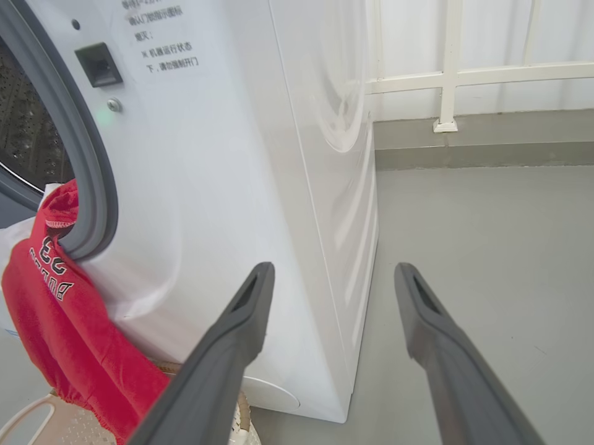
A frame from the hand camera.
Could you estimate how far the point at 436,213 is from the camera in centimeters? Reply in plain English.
The point at 436,213 sits about 78.5 centimetres away.

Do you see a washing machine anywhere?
Yep

